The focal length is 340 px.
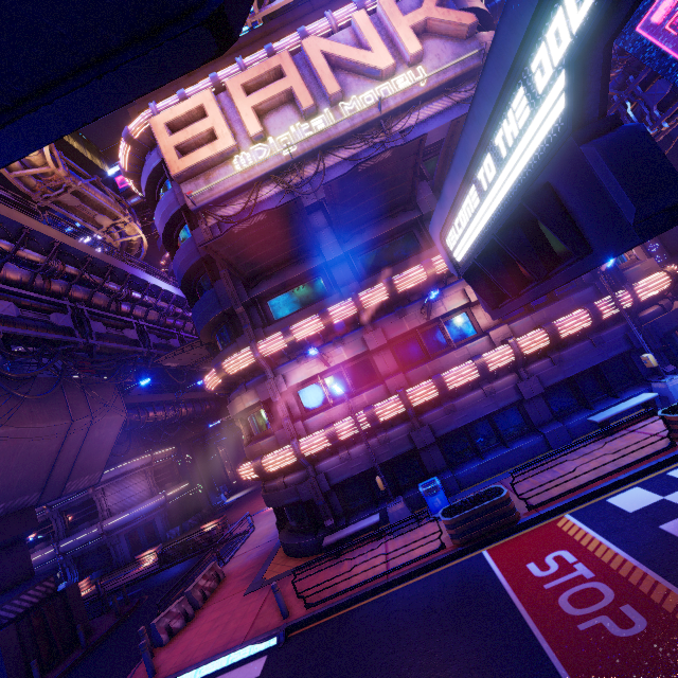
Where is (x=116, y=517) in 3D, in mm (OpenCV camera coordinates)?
(-21728, 17393, 33031)

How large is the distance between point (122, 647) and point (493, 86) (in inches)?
885

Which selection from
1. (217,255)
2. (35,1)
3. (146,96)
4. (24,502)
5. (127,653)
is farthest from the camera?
(146,96)

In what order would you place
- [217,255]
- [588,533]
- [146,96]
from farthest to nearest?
[146,96]
[217,255]
[588,533]

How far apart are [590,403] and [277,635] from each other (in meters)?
14.8

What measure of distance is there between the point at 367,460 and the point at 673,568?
975 centimetres

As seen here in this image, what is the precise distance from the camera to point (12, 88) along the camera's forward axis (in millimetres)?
1395

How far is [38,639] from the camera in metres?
15.9

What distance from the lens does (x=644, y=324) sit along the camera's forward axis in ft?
46.2

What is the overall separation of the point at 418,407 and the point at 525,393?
15.0ft

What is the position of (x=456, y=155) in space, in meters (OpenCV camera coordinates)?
(1.18, -1.85, 3.40)

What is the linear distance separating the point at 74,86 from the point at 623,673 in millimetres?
9298

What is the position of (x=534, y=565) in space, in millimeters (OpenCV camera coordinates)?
(4878, 5645, 8461)

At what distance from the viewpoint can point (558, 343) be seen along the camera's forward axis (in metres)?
14.7

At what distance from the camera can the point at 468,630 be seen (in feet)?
24.4

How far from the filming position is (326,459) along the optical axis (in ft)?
49.4

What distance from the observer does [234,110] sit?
16562mm

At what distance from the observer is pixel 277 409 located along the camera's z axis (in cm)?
1580

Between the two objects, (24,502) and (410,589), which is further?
(24,502)

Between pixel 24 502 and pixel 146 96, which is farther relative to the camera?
pixel 146 96

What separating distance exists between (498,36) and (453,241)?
7.96 ft

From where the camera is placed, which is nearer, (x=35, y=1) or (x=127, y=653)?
(x=35, y=1)

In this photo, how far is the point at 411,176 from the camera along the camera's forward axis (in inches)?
560
